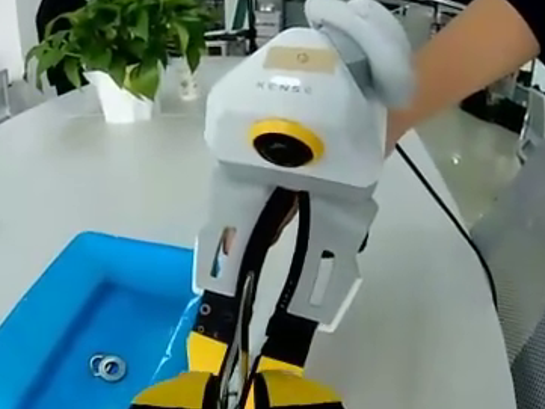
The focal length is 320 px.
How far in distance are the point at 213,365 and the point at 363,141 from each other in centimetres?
11.8

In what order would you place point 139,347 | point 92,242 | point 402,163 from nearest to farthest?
point 139,347, point 92,242, point 402,163

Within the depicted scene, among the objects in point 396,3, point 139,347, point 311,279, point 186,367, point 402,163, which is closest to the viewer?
point 311,279

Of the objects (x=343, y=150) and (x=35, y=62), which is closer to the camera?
(x=343, y=150)

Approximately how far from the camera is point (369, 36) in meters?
0.10

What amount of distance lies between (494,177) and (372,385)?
3.18 metres

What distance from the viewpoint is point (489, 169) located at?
2680mm

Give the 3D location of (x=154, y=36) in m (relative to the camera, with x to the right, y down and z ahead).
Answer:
(-0.203, -0.311, 0.496)

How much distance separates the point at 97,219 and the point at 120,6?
0.43 meters

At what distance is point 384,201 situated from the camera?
1.271ft

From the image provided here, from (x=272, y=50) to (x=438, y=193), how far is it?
1.283 feet

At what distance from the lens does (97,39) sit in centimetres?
45.8

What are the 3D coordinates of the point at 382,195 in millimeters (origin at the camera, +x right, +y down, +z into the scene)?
(144, -13, 401)

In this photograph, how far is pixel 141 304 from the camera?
0.23 metres

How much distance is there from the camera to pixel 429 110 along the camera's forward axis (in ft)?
0.67

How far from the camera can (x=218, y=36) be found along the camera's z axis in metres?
1.80

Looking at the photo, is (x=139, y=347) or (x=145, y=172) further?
(x=145, y=172)

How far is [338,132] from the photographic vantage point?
0.10m

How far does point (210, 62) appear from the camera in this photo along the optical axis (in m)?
1.43

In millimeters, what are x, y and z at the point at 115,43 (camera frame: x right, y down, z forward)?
(-270, -299, 470)

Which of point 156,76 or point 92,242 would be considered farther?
point 156,76

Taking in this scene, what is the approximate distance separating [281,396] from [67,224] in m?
0.34

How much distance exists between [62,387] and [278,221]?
18.4cm
